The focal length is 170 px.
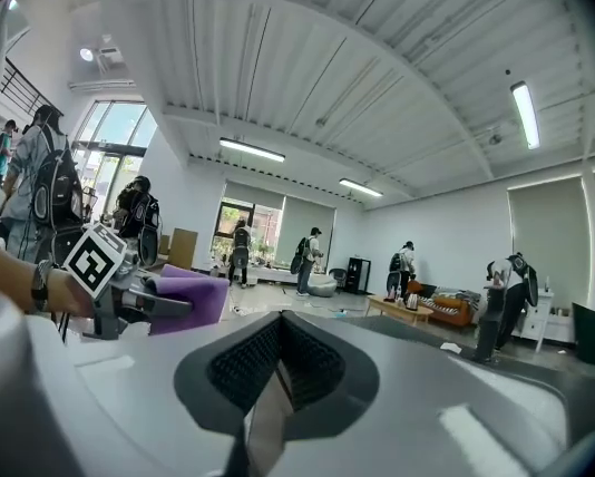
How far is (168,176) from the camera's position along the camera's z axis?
3.49 m

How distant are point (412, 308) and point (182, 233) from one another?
4717 mm

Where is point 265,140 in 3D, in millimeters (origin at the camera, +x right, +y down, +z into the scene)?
(-506, -1615, 2516)

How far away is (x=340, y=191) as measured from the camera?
4.80m

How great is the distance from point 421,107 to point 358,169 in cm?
164.4

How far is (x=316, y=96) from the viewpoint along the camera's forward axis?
1.74 metres

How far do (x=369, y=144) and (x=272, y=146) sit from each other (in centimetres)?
179.6

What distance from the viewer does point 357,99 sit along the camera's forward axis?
5.557 ft

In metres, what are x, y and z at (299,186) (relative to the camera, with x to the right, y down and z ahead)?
(0.060, -1.480, 4.710)

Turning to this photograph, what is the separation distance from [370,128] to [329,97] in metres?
0.82

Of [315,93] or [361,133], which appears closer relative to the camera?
[315,93]

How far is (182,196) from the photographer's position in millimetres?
3673

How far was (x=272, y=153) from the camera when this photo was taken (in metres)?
2.68

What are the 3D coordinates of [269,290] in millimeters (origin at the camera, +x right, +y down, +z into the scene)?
(-627, 1174, 3712)

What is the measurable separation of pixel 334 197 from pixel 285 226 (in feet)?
5.85

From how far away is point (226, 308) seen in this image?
7.065 feet

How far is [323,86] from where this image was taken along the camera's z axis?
1.57 meters

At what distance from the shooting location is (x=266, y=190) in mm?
4523

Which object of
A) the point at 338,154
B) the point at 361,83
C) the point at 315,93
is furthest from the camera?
the point at 338,154

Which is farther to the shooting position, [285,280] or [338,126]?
[285,280]

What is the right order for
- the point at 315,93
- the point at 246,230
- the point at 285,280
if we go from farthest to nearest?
the point at 285,280 → the point at 246,230 → the point at 315,93

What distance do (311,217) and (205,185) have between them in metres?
3.09

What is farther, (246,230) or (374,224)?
(374,224)
